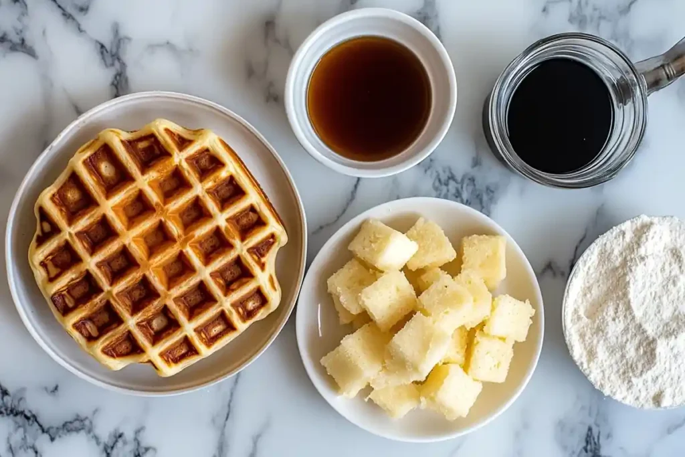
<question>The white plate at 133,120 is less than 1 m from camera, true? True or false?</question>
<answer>True.</answer>
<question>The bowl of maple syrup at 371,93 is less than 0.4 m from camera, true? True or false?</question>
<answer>False.</answer>
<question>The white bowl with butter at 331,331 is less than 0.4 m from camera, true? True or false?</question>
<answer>False.</answer>
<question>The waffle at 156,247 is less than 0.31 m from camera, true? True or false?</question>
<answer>False.</answer>
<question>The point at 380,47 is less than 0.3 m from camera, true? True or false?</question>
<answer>False.</answer>
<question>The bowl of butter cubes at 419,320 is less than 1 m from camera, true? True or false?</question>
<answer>True.</answer>
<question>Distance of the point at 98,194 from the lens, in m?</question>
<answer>0.647 m.</answer>
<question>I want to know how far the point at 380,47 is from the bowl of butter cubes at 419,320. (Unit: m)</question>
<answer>0.191 m.</answer>
